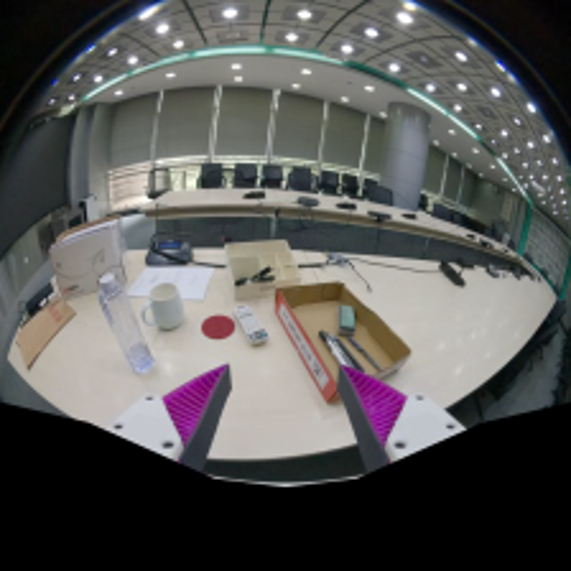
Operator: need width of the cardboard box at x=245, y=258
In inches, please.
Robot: 9.0 inches
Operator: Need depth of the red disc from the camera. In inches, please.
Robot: 22.5 inches
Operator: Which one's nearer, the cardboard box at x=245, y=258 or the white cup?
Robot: The white cup
